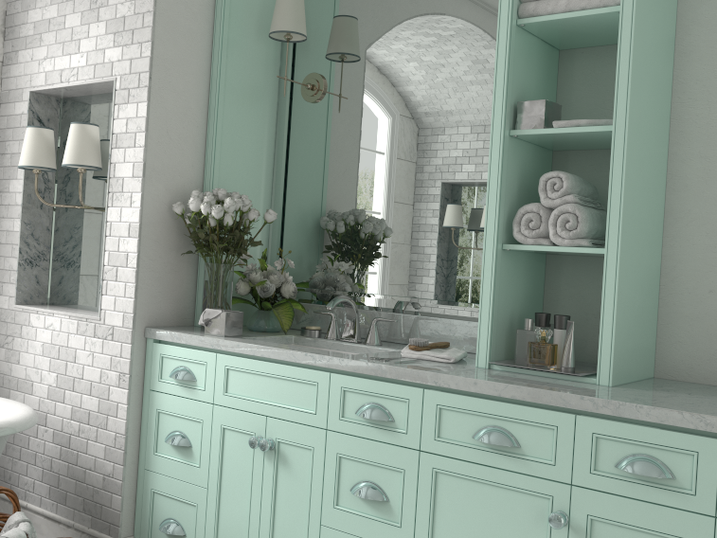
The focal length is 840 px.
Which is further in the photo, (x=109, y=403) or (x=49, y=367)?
(x=49, y=367)

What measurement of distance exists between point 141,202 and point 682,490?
2.44 m

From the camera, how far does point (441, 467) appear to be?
281 centimetres

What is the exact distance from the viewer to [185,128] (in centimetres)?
384

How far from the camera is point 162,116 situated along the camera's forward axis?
12.2 ft

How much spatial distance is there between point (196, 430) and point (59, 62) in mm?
1941

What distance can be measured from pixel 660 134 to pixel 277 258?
195cm

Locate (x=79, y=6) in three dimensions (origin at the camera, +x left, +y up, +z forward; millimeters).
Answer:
(1345, 1265, 3980)

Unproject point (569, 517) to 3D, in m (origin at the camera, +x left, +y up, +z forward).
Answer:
(-0.63, -0.75, 2.56)

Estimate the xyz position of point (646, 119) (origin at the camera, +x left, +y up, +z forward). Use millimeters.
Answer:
(-988, 513, 2907)

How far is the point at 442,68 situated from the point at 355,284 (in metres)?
1.06

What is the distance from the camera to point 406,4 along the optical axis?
3.82 m

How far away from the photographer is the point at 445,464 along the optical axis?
110 inches

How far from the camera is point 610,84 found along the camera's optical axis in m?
3.25

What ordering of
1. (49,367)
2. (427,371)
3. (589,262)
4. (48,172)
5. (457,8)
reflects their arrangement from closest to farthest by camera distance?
(427,371), (589,262), (457,8), (49,367), (48,172)

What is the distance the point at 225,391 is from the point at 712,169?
2036 mm

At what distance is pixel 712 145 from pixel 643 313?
65cm

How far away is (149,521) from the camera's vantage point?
12.0 ft

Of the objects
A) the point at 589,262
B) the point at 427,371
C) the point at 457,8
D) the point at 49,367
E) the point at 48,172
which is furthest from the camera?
the point at 48,172

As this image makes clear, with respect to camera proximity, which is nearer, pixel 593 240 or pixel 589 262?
pixel 593 240

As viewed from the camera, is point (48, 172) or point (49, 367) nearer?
point (49, 367)

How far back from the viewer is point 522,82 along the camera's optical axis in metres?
3.13

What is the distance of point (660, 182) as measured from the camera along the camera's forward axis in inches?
121
